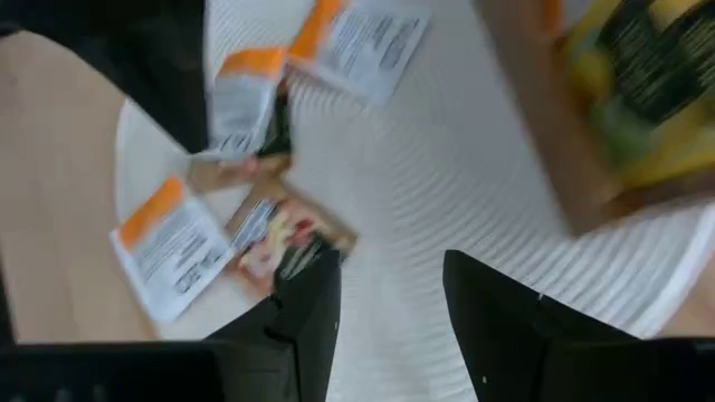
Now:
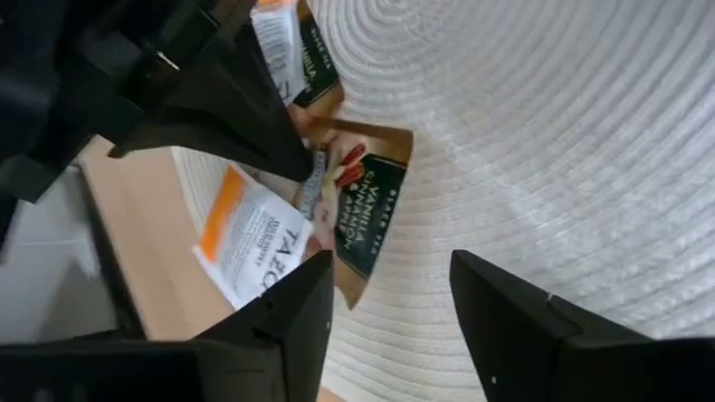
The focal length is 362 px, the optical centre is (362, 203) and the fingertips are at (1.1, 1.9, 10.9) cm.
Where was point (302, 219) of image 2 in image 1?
[228, 245]
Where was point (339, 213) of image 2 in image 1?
[280, 263]
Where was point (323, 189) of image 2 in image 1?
[268, 236]
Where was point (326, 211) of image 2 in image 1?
[267, 256]
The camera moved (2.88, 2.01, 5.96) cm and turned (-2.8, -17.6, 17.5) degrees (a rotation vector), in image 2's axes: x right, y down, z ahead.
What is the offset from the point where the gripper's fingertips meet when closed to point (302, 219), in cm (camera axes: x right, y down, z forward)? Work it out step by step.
In image 1: (228, 245)
Lens distortion: small
Without the rotation = (228, 245) rotated by (2.8, 17.6, -17.5) degrees = (358, 245)
Parallax in x = 358 - 302 = 56 px
Pixels from centre = 358 - 362 = -4 px
Depth = (focal length * move right - pixels from centre * move ahead) / parallax = (362 * 2.88 - (-4) * 5.96) / 56 = (1042.56 - (-23.84)) / 56 = 1066.4 / 56 = 19.0 cm
Right of the camera = (x - centre x) * depth / focal length = (302 - 362) * 19.0 / 362 = -3.1 cm
Down from the camera = (y - centre y) * depth / focal length = (219 - 203) * 19.0 / 362 = 0.8 cm
From the fingertips = (right, down, depth) - fingertips = (-3.1, 0.8, 19.0) - (1.1, 1.9, 10.9) = (-4.2, -1.1, 8.1) cm
Would the fingertips close on that exact spot? no
